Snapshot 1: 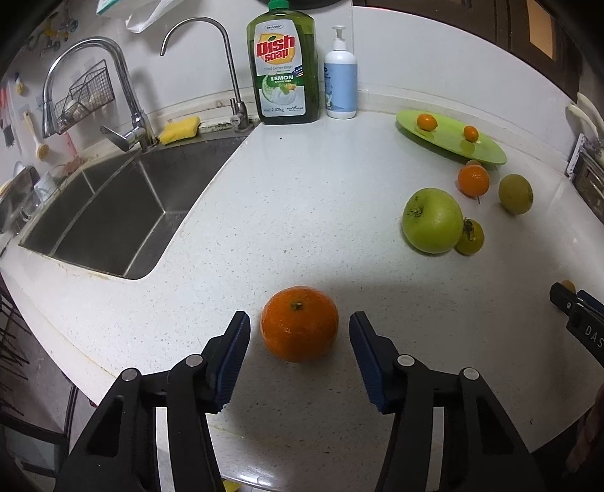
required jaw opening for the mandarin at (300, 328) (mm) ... 39
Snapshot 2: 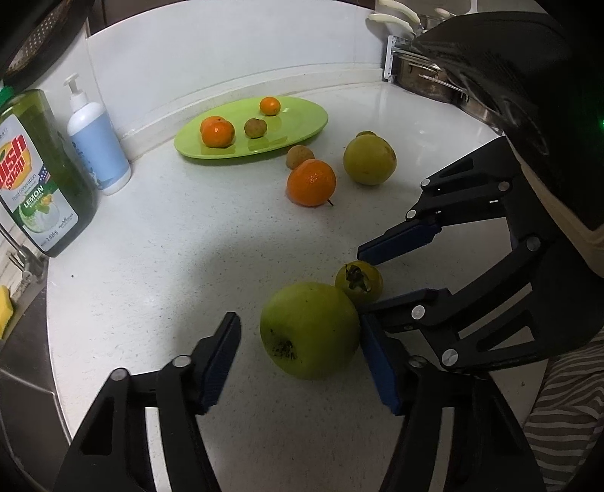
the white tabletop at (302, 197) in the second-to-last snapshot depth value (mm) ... 219
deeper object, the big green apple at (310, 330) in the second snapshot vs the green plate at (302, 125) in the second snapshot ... green plate
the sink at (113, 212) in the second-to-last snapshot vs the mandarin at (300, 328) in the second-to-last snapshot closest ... mandarin
